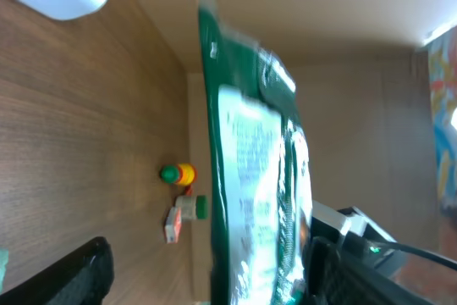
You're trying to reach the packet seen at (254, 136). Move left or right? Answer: Right.
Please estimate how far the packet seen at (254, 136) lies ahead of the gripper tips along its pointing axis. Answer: 0.4 in.
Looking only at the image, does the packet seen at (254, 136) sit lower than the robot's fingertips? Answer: No.
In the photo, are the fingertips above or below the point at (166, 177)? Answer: Below.
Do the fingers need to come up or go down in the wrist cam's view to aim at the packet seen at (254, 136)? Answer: Up.
